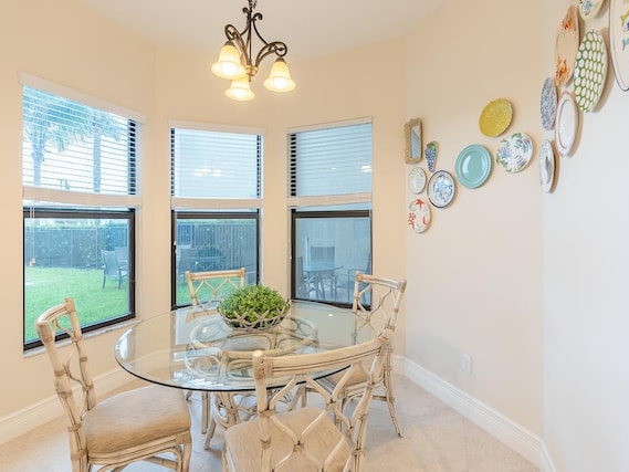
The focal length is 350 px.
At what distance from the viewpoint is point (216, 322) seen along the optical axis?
2.30 m

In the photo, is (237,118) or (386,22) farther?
(237,118)

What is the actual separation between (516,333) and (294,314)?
141 cm

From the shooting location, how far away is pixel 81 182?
2.65m

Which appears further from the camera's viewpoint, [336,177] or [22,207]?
[336,177]

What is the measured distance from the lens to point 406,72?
309cm

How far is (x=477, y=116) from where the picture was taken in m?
2.43

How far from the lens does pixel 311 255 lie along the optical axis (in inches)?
142

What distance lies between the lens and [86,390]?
5.49ft

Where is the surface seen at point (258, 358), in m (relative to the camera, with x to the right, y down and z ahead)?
(-0.16, 0.35, 1.00)

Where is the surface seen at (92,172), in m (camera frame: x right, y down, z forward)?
(-1.78, -0.50, 2.74)

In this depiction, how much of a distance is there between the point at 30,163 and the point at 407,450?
303 centimetres

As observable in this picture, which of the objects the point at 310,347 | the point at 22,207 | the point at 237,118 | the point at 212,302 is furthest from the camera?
the point at 237,118

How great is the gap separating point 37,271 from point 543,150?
129 inches

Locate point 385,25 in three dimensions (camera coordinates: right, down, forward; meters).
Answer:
(0.58, -1.74, 2.94)

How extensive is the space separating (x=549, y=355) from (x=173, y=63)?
362 centimetres

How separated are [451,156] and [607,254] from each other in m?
1.56

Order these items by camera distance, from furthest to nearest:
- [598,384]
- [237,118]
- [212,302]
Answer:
[237,118] > [212,302] > [598,384]

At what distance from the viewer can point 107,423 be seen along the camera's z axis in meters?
1.52

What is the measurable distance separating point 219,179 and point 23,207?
1.58 metres

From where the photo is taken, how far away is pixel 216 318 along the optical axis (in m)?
2.38

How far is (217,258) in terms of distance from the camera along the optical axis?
11.5 ft

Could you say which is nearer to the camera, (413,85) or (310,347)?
(310,347)
